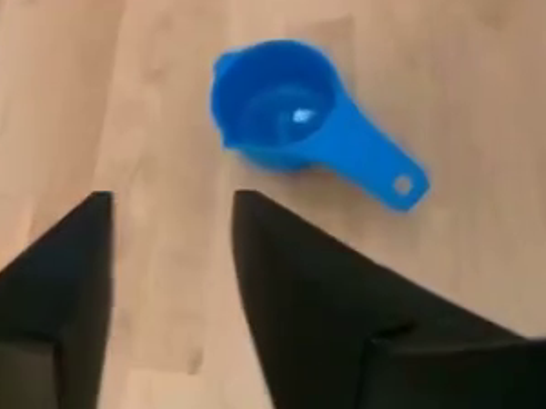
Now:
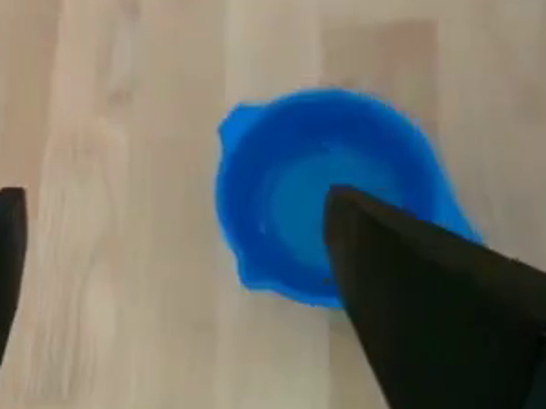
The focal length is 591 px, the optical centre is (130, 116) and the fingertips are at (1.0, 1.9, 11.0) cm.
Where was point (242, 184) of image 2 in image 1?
[229, 99]
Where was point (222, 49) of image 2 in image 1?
[224, 41]
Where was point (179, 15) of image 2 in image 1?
[197, 24]
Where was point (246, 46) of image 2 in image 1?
[239, 38]
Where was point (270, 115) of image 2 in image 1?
[246, 56]
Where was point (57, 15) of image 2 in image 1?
[118, 31]
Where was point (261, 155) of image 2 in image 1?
[242, 84]
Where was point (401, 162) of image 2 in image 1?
[322, 85]
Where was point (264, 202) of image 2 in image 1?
[245, 115]
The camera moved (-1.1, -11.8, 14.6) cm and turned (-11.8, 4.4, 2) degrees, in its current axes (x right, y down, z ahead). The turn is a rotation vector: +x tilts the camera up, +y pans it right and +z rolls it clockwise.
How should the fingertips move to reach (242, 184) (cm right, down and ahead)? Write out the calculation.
Same point in image 1: (229, 99)
Lens distortion: small
Corrected for the turn = (229, 99) rotated by (11.8, -4.4, -2) degrees = (182, -27)
Disparity in y = -27 - 184 = -211 px
Pixels from centre = -27 - 116 = -143 px
Depth = (focal length * move down - pixels from centre * move ahead) / disparity = (591 * (-11.8) - (-143) * 14.6) / (-211) = (-6973.8 - (-2087.8)) / (-211) = -4886 / (-211) = 23.2 cm
Right of the camera = (x - centre x) * depth / focal length = (242 - 130) * 23.2 / 591 = 4.4 cm
Down from the camera = (y - centre y) * depth / focal length = (184 - 116) * 23.2 / 591 = 2.7 cm
Offset = (right, down, depth) - fingertips = (4.4, 2.7, 23.2) - (1.0, 1.9, 11.0) = (3.4, 0.8, 12.2) cm
Between the fingers? no
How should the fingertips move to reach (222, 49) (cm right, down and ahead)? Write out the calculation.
Same point in image 1: (224, 41)
Lens distortion: small
Corrected for the turn = (224, 41) rotated by (11.8, -4.4, -2) degrees = (176, -89)
Disparity in y = -89 - 49 = -138 px
Pixels from centre = -89 - 116 = -205 px
Depth = (focal length * move down - pixels from centre * move ahead) / disparity = (591 * (-11.8) - (-205) * 14.6) / (-138) = (-6973.8 - (-2993)) / (-138) = -3980.8 / (-138) = 28.8 cm
Right of the camera = (x - centre x) * depth / focal length = (222 - 130) * 28.8 / 591 = 4.5 cm
Down from the camera = (y - centre y) * depth / focal length = (49 - 116) * 28.8 / 591 = -3.3 cm
Offset = (right, down, depth) - fingertips = (4.5, -3.3, 28.8) - (1.0, 1.9, 11.0) = (3.5, -5.2, 17.8) cm
Between the fingers? no
